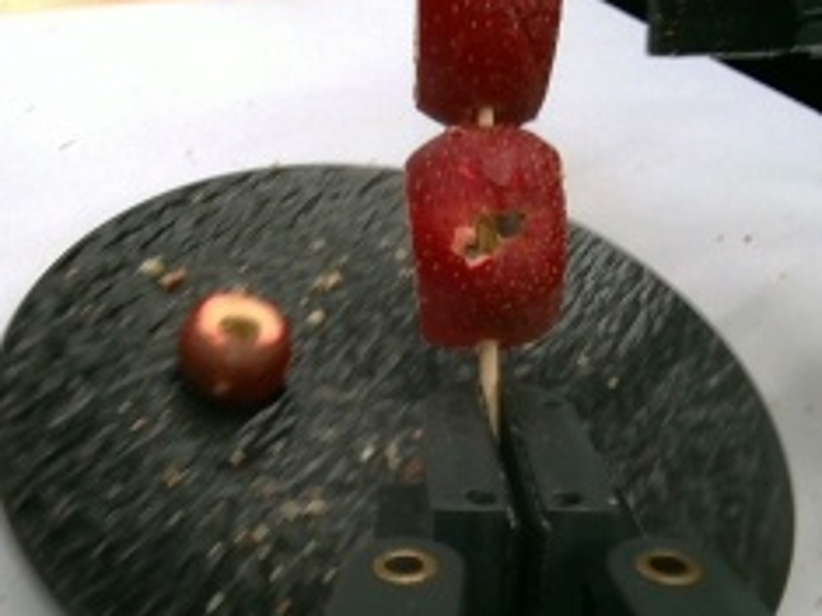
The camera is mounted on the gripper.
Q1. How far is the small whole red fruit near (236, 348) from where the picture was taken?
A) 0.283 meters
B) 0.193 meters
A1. B) 0.193 meters

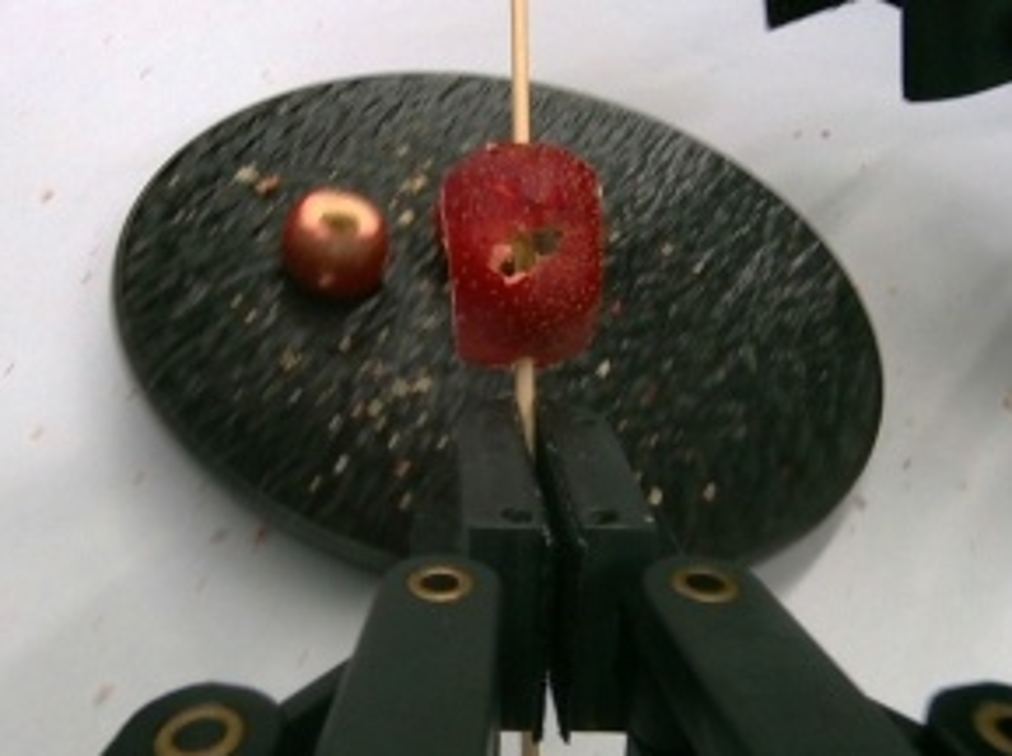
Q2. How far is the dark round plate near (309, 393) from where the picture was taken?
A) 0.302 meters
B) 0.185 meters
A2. B) 0.185 meters

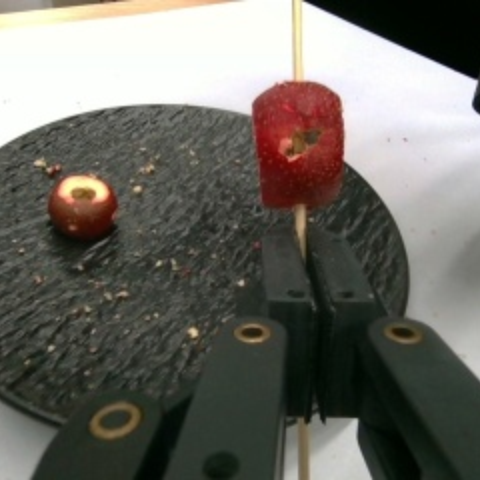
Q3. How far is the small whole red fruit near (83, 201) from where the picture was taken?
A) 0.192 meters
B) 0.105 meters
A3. A) 0.192 meters

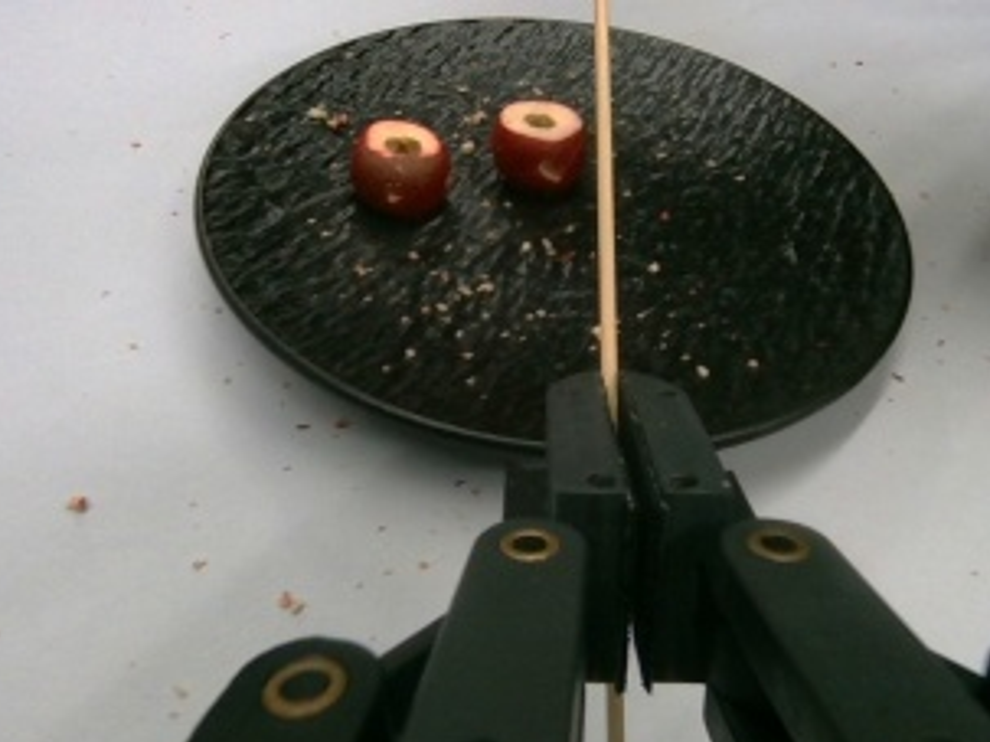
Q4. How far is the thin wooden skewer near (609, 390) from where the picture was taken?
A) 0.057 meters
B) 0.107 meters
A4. B) 0.107 meters

